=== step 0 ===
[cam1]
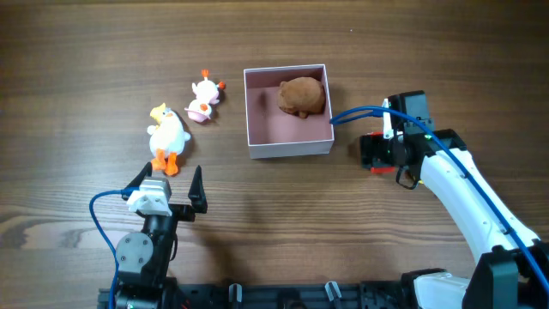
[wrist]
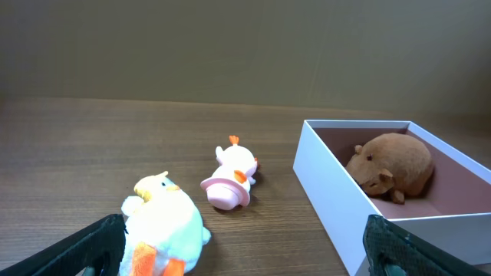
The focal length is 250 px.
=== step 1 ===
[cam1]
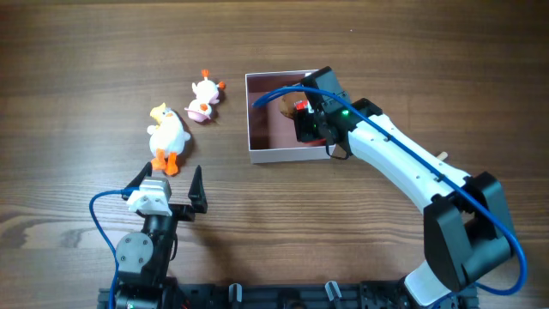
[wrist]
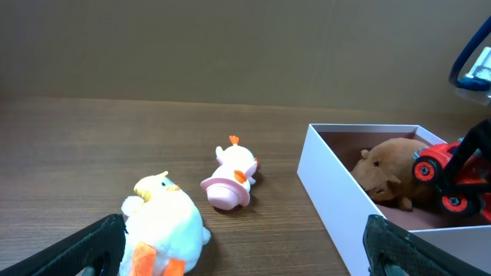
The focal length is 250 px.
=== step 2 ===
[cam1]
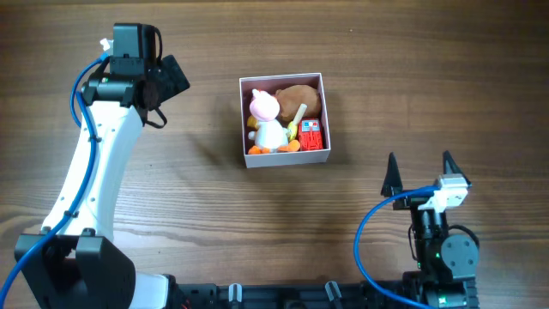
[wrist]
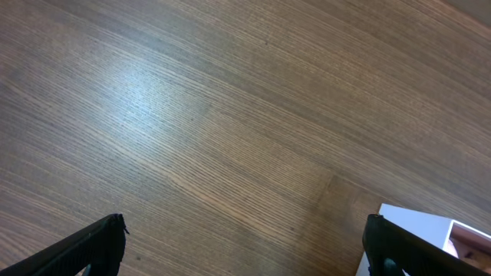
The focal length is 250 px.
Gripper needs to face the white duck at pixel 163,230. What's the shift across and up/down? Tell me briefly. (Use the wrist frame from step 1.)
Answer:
Just 7.0 centimeters left and 9.0 centimeters down.
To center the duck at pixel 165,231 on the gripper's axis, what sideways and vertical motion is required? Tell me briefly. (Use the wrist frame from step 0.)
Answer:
6.8 centimeters left and 9.1 centimeters down.
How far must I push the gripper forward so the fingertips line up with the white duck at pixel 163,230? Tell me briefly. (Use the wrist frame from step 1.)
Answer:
8.4 centimeters more.
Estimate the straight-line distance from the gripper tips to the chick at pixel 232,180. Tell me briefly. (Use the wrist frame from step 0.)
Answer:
Distance is 20.4 centimeters.
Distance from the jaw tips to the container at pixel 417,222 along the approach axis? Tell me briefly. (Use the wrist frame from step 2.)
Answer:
Around 10.3 centimeters forward.
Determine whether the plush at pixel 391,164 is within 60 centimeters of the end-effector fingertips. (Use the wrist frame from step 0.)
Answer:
Yep.
